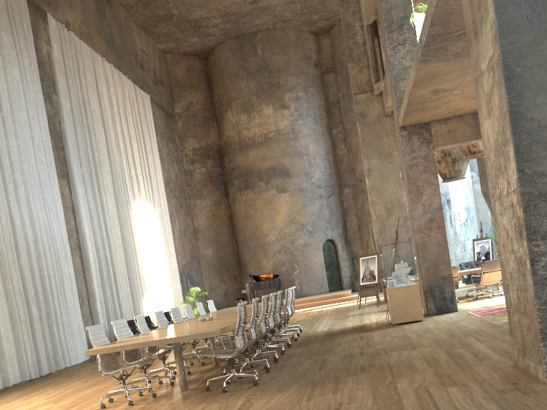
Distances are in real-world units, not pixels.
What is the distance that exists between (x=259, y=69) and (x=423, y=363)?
71.9 ft

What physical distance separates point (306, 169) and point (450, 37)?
62.0 ft

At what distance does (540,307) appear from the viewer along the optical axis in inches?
200

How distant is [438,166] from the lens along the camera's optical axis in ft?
72.0

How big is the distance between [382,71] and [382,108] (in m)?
1.83

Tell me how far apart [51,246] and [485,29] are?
35.5 ft

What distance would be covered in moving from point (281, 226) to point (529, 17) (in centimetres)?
2161

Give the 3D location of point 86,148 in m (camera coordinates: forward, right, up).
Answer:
(17.21, -4.96, 1.46)

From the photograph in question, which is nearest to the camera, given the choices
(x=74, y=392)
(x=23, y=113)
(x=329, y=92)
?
(x=74, y=392)

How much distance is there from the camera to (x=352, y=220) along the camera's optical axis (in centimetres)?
2831

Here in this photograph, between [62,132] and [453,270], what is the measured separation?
1015 cm

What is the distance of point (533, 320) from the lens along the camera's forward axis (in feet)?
17.1

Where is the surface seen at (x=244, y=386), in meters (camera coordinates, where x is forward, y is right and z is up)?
(7.37, -0.35, -2.18)

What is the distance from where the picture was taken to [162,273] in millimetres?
21403

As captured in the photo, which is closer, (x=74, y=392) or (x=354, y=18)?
(x=74, y=392)

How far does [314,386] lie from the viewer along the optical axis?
6.67 m

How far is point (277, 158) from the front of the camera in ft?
88.7

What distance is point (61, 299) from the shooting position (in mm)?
13846

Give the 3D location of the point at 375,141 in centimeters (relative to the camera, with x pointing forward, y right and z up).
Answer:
(2007, 317, 191)

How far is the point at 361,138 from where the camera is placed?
20137 millimetres

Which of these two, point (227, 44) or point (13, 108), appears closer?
point (13, 108)

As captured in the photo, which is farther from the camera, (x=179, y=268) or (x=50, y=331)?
(x=179, y=268)

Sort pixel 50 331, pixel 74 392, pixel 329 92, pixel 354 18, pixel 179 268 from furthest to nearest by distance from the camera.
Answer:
pixel 329 92
pixel 179 268
pixel 354 18
pixel 50 331
pixel 74 392
